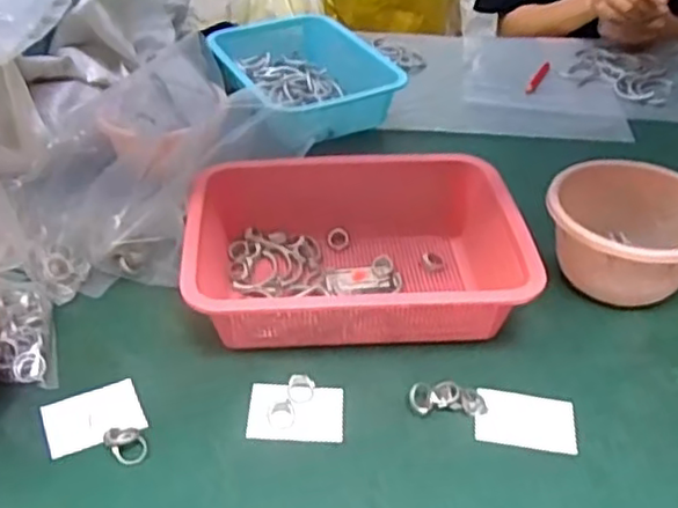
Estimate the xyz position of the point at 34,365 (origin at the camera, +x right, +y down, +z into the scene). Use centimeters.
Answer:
(-26.2, 9.6, 63.3)

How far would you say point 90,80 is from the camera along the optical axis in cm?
88.7

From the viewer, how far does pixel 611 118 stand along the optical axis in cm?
101.7

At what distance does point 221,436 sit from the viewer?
59.3cm

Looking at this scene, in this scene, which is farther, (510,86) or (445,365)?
(510,86)

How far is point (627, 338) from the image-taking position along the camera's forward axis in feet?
2.253

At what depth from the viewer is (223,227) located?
2.509ft

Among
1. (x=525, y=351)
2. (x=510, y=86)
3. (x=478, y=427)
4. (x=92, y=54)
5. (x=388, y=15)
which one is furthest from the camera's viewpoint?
(x=388, y=15)

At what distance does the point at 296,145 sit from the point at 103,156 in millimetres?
233

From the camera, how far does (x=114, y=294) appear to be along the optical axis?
0.717 metres

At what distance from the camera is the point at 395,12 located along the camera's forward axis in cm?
167.9

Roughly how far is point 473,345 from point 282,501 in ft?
0.736

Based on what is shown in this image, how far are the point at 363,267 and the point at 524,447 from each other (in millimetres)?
241

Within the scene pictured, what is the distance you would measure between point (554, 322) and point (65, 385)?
0.435m

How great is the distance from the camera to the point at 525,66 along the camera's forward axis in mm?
1137

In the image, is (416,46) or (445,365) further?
(416,46)

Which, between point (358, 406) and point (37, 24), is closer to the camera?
point (358, 406)

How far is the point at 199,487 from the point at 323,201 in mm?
336

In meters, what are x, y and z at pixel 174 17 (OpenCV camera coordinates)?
(-0.244, -0.350, 1.083)

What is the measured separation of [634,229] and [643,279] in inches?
3.97

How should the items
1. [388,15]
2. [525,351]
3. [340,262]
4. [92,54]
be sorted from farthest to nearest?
1. [388,15]
2. [92,54]
3. [340,262]
4. [525,351]

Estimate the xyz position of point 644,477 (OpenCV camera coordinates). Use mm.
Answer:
(226, 165, 583)

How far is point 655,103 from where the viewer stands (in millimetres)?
1040
